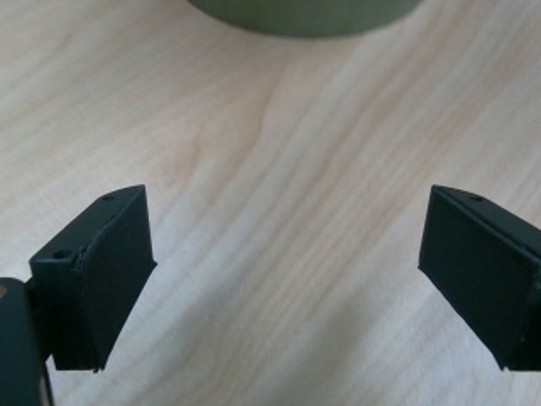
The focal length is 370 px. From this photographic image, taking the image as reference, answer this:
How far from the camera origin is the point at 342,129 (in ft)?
0.538

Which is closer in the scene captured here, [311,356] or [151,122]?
[311,356]

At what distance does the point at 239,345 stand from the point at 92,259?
6.6 cm

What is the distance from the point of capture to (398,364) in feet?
0.388

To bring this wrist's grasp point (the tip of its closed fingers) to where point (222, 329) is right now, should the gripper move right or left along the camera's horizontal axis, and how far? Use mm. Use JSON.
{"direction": "left", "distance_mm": 21}

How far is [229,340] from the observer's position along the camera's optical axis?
120 millimetres

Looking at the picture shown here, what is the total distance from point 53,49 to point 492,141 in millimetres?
215

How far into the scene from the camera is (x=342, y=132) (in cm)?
16.3

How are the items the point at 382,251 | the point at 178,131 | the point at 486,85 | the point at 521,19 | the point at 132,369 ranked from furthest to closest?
the point at 521,19 > the point at 486,85 > the point at 178,131 > the point at 382,251 > the point at 132,369

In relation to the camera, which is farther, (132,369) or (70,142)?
(70,142)

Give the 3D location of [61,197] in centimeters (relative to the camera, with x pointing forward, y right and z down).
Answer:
(14.2, -8.3, -0.2)

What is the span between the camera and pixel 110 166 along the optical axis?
15.0cm

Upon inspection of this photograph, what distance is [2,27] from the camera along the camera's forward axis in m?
0.187

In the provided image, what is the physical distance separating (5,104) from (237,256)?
13.1 centimetres

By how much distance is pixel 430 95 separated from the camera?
0.578 feet

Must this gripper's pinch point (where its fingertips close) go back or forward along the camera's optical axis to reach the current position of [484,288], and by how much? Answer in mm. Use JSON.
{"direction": "back", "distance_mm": 42}

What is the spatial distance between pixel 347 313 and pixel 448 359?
34 mm

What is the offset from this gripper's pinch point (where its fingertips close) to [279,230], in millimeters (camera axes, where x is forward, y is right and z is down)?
(25, -2, 3)

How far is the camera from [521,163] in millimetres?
159

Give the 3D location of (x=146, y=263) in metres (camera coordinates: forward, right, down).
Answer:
(0.095, -0.033, 0.016)

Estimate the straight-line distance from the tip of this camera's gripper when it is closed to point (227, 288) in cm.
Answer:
3.3

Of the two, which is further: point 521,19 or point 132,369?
point 521,19

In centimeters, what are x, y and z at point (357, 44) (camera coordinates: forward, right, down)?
(19.1, 4.5, -8.2)

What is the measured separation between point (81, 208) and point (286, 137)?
0.290 ft

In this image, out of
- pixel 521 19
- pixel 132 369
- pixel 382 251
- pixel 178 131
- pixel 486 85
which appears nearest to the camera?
pixel 132 369

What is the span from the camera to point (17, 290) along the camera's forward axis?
64 mm
